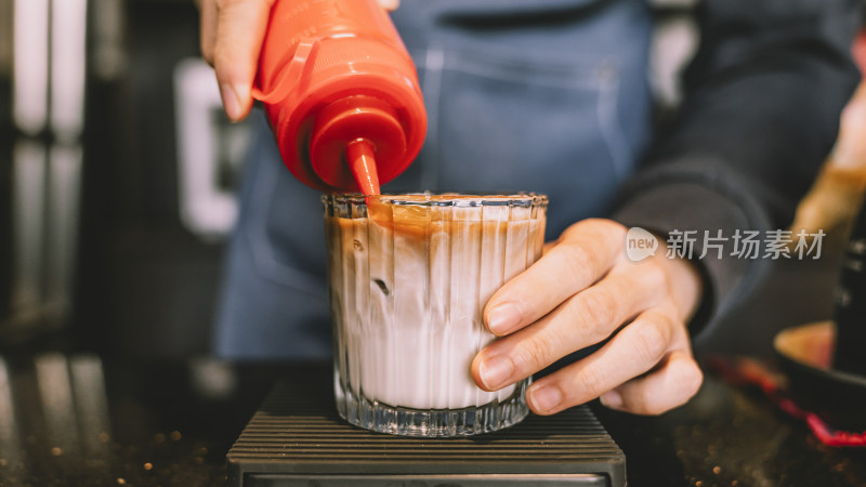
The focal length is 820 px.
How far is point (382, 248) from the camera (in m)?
0.309
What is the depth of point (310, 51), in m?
0.304
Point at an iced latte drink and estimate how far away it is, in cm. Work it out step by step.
Pixel: (422, 306)
Edges: (403, 434), (440, 196)
Span in the image = sqrt((440 - 403)^2 + (434 - 196)^2) = 241 px
Real span ≈ 9.2 cm
Depth = focal length * real span / span in the image = 820 * 9.2 / 241 = 31.3 cm
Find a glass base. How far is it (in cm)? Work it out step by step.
Pixel: (431, 417)
Edges: (340, 415), (526, 415)
Span in the image = 526 - 340 = 186 px
Real span ≈ 7.3 cm
Depth = focal length * real span / span in the image = 820 * 7.3 / 186 = 32.2 cm
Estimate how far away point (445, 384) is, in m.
0.316
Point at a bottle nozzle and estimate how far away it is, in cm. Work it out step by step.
Pixel: (363, 166)
Edges: (356, 139), (371, 194)
Span in the image = sqrt((371 - 356)^2 + (194 - 139)^2) = 57 px
Real span ≈ 2.2 cm
Depth = focal length * real span / span in the image = 820 * 2.2 / 57 = 31.6 cm
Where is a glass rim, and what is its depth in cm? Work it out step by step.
Pixel: (443, 198)
Edges: (322, 198), (547, 200)
Span in the image = sqrt((547 - 322)^2 + (200 - 198)^2) = 225 px
Real span ≈ 8.4 cm
Depth = focal length * real span / span in the image = 820 * 8.4 / 225 = 30.6 cm
